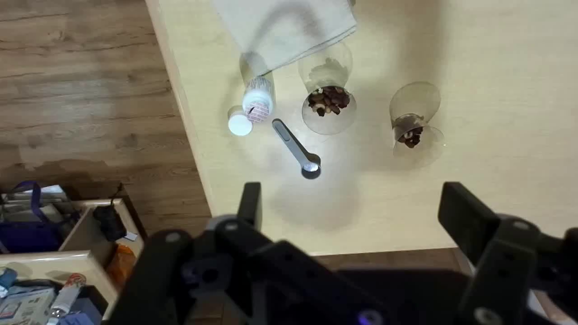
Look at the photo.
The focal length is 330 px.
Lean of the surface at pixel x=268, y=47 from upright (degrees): 86
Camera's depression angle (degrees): 54
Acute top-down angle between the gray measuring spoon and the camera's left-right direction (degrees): 61
